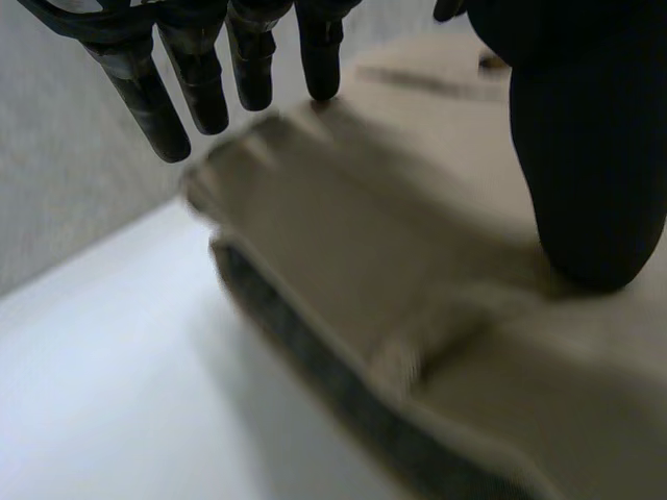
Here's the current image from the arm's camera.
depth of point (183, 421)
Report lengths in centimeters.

Around 30.2 cm.

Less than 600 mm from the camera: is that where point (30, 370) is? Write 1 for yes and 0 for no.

1

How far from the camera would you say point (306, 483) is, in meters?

It's about 0.253 m away.

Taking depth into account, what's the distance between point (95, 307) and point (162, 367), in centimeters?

Roughly 13.9 cm in a straight line.

